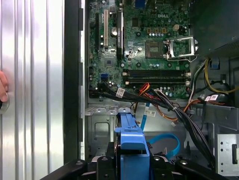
The point at (231, 18) sits 9.5 inches from the camera.
The point at (165, 10) sits 14.3 inches from the camera.
The point at (34, 66) sits 14.7 inches from the camera.
The point at (151, 112) sits 12.4 inches from the camera.
The point at (138, 36) sits 14.2 inches from the camera.
The point at (59, 118) sits 14.7 inches from the camera.
